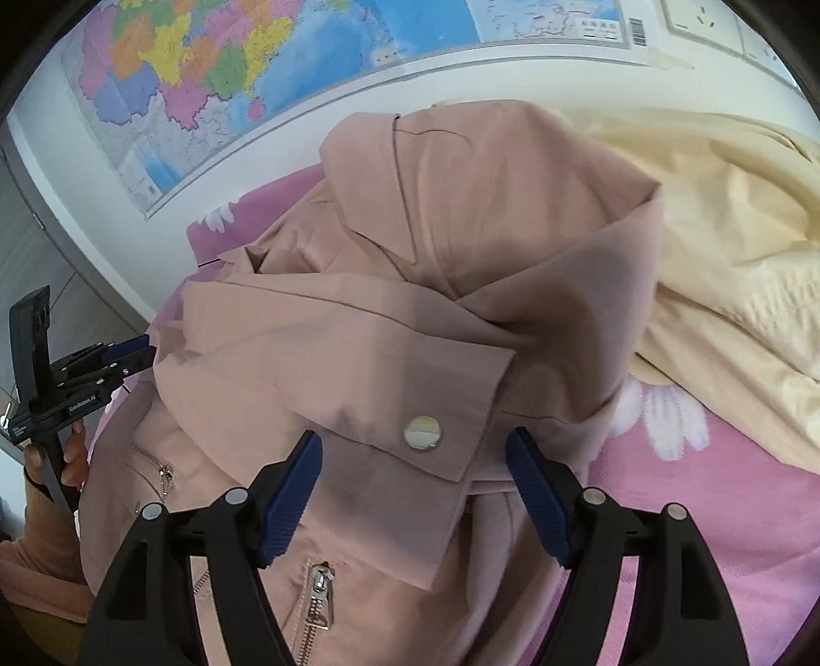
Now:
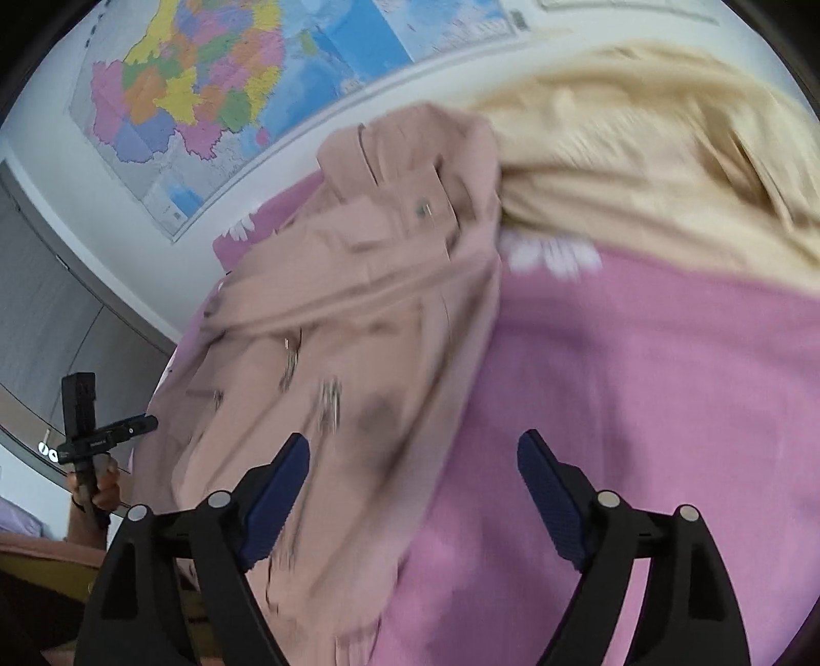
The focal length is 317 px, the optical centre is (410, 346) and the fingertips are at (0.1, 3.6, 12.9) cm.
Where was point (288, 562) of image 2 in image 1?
out of view
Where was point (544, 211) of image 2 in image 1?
[671, 355]
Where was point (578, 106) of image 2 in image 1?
[753, 208]
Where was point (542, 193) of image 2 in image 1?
[680, 331]
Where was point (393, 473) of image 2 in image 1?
out of view
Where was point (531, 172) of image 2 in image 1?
[681, 301]
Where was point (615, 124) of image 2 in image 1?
[812, 286]
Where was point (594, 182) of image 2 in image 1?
[754, 352]
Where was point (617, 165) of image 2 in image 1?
[797, 348]
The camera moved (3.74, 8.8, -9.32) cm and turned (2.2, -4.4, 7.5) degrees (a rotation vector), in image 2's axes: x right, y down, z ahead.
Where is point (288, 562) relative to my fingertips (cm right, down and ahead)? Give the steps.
Same point in image 1: out of view, so can't triangulate
Depth by eye ≈ 14.7 cm
Right of the camera ≈ -7.3 cm
Down from the camera ≈ 13.0 cm
Offset = (right, down, depth) - fingertips = (-7.3, 13.0, 14.7) - (0.1, 3.6, 12.9) = (-7.4, 9.4, 1.8) cm
If I closed now, would that point be between the fingertips? no
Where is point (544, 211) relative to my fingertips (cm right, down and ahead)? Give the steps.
Same point in image 1: (671, 355)
Lens distortion: too large to triangulate
Depth by eye ≈ 19.7 cm
Right of the camera ≈ 9.6 cm
Down from the camera ≈ -9.6 cm
Offset = (right, down, depth) - fingertips = (9.6, -9.6, 19.7) - (0.1, 3.6, 12.9) = (9.5, -13.2, 6.8) cm
If I closed now, would that point be between the fingertips? no
